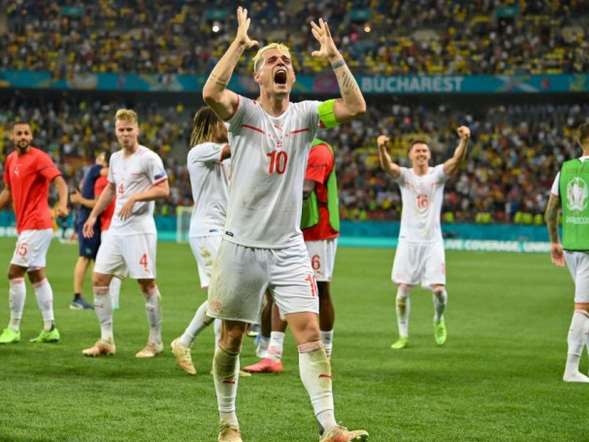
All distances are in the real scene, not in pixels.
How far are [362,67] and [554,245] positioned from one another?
1527 inches

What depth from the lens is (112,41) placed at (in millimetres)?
50552

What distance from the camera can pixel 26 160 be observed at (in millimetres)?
10707

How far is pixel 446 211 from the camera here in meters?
40.5

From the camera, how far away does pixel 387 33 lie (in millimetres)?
49249

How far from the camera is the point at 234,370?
6117 mm

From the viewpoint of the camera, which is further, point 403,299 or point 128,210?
point 403,299

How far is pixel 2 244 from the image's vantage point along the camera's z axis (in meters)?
33.4

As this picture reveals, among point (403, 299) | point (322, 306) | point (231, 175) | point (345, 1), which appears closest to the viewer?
point (231, 175)

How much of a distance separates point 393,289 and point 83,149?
3172cm

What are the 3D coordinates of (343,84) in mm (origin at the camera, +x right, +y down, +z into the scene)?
(294, -829, 5645)

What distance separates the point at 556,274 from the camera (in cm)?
2430

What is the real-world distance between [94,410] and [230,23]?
152 feet

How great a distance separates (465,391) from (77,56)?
147ft

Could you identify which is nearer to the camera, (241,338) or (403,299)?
(241,338)

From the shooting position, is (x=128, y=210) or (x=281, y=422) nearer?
(x=281, y=422)

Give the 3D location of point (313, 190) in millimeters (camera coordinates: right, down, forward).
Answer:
(188, -292, 9031)

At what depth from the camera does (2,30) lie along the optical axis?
5167 centimetres

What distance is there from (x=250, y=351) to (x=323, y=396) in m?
5.19

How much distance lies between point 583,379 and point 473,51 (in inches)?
1554

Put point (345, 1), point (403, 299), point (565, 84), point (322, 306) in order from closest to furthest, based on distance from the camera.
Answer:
point (322, 306) < point (403, 299) < point (565, 84) < point (345, 1)

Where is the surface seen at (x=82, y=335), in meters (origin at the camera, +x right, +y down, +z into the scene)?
(-2.62, 1.42, 11.55)

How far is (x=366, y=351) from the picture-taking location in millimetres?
10848
